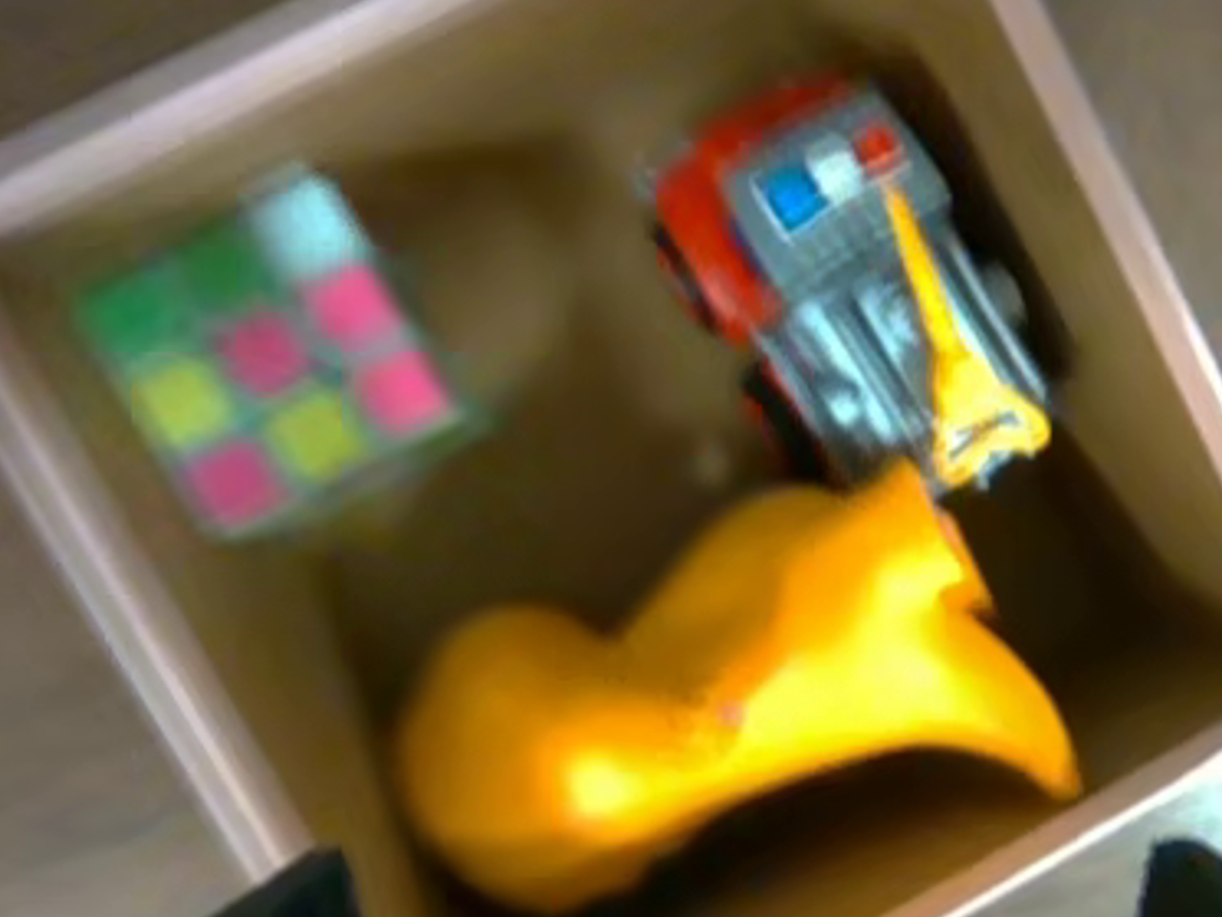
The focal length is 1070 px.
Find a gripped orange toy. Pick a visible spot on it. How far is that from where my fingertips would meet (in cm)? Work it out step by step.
Where the fingertips would meet: pixel (755, 903), depth: about 9.5 cm
Gripped orange toy: pixel (809, 655), depth: about 20.4 cm
Forward = object depth - fingertip depth = 20.4 - 9.5 = 10.9 cm
Right of the fingertips: about 0.9 cm
Down from the fingertips: about -0.9 cm
Straight-line distance = sqrt(forward^2 + right^2 + down^2) = sqrt(10.9^2 + 0.9^2 + (-0.9)^2) = 11.0 cm
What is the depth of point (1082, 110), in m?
0.19
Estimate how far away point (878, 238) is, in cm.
21.0
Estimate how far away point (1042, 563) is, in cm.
29.2
